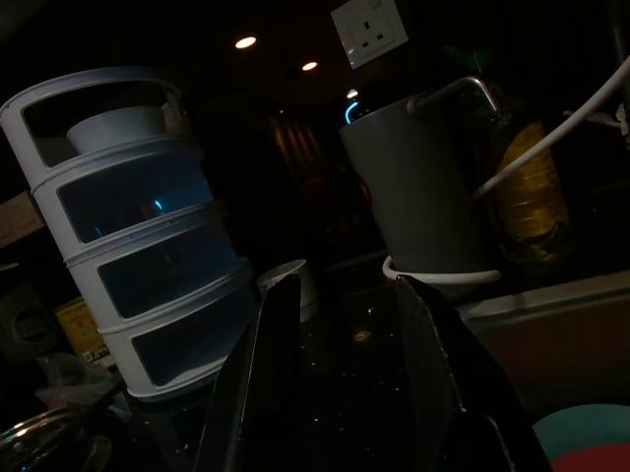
Query: how far away is the point at 452,279 from the camera in this shot
Result: 42 centimetres
Query: Which is at a greater distance from the camera, the point at 559,318 or the point at 107,338?
Result: The point at 107,338
Query: quick q: the point at 118,338 under 100 centimetres from the cam?
Result: Yes
Query: How much farther off is the point at 101,122 than the point at 45,413?
Result: 10 centimetres
Query: How far is the point at 559,318 to the point at 505,139?
Result: 21 centimetres
Query: Roughly how far is the point at 118,338 from the point at 452,279 in the actual scene?
Result: 42 centimetres
Query: 20 centimetres — is the point at 505,139 closer than that to the camera?
Result: No
Query: Find the distance between the point at 45,413 and the point at 107,338.
Result: 10 centimetres
